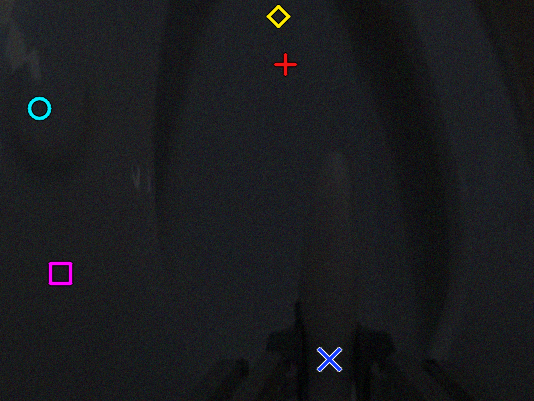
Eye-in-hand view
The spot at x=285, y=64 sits 373 mm from the camera.
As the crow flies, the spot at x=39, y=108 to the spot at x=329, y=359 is 147 mm.
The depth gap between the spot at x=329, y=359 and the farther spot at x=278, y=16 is 191 mm.
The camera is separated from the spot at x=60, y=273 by 225 mm.
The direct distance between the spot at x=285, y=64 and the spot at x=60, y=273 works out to 201 mm.
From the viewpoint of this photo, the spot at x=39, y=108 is 233 mm away.
